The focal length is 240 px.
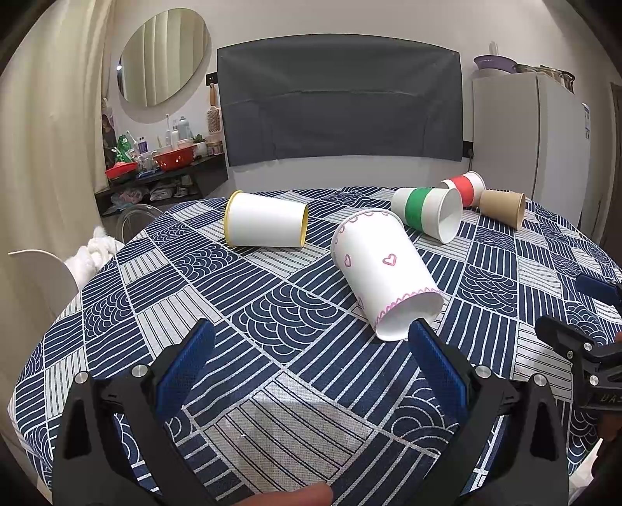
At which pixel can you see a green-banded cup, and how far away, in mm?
[428, 214], 273 mm

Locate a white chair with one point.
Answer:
(43, 273)

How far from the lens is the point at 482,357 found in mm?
135

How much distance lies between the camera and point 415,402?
0.118 meters

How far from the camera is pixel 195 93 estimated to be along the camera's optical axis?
2.768ft

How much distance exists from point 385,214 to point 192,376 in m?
0.180

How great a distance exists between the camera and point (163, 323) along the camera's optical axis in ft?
0.611

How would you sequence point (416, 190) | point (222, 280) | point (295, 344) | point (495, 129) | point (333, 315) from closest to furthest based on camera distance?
point (295, 344)
point (333, 315)
point (222, 280)
point (416, 190)
point (495, 129)

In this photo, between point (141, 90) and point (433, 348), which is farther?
point (141, 90)

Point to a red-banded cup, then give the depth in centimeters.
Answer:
(465,187), 36.8 centimeters

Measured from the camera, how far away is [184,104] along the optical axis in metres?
0.861

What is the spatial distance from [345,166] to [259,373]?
3.375 feet

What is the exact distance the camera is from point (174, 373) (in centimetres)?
6.8

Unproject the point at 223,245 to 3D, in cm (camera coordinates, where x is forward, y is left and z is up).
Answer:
(31.5, 11.9, 1.2)

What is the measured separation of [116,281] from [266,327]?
0.234 m

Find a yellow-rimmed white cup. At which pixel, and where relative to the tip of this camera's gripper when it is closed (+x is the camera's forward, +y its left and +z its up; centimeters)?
[266, 226], offset (13.7, 4.9, 6.7)

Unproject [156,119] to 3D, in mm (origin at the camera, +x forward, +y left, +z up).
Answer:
(873, 763, 671)

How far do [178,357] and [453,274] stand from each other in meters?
0.258

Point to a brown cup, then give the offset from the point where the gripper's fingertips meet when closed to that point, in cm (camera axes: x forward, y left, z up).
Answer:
(502, 208), offset (18.7, -33.9, 11.6)

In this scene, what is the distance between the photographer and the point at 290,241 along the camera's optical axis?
27.8 centimetres

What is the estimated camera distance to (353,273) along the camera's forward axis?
0.176 m
